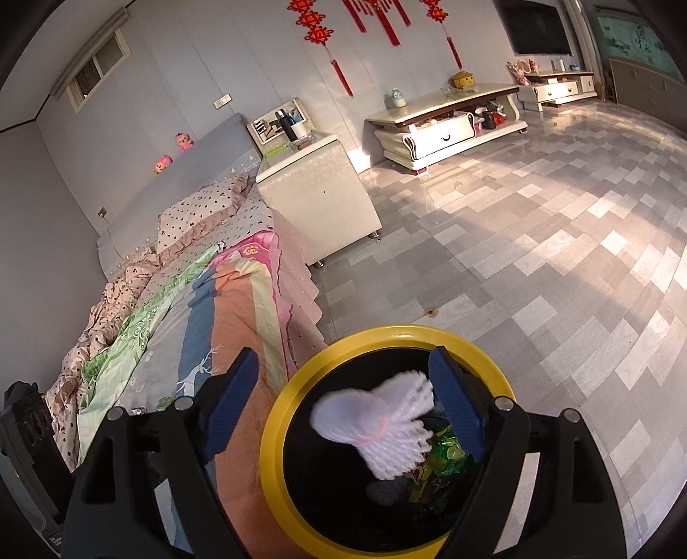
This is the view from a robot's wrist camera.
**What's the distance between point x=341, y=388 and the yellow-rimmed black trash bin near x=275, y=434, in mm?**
~103 mm

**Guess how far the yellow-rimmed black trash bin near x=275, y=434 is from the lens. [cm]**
~26.4 cm

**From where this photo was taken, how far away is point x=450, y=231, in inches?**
~48.1 in

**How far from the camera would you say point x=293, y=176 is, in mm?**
~1165 mm

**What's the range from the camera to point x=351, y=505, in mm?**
~272 mm

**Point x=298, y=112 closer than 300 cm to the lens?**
Yes

